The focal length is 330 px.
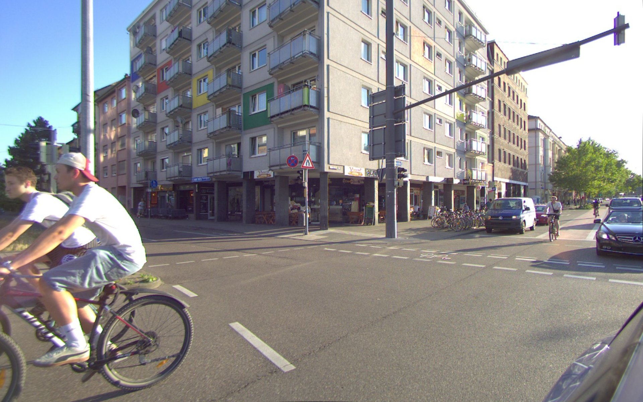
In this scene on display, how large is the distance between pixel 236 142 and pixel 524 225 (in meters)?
19.1

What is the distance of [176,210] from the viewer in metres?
28.7

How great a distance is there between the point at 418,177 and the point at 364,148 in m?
7.10

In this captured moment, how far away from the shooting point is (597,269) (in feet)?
24.0

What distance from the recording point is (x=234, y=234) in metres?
17.4

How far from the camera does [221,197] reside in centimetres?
2601

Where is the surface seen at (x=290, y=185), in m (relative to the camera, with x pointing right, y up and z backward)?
(-1.96, 0.82, -24.27)

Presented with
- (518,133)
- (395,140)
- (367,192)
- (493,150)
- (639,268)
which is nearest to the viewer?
(639,268)

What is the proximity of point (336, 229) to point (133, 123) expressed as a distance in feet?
102

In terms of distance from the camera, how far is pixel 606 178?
190ft

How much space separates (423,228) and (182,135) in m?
20.4

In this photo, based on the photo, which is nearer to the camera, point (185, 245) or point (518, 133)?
point (185, 245)

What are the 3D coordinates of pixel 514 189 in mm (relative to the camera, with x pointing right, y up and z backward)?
(30579, 1160, -51423)

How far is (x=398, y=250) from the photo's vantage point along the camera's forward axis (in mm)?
11111

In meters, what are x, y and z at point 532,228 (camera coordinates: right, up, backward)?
(12.80, -1.81, -19.78)

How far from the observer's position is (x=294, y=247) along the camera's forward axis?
11980 mm

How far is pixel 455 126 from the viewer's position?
31333 millimetres

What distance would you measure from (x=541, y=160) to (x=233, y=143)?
211 ft

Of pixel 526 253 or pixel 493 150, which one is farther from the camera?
pixel 493 150

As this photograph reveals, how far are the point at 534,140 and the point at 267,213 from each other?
208ft

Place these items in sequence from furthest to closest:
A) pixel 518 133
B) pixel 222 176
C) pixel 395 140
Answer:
pixel 518 133 > pixel 222 176 > pixel 395 140

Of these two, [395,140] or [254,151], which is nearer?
[395,140]

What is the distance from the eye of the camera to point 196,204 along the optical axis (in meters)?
28.2
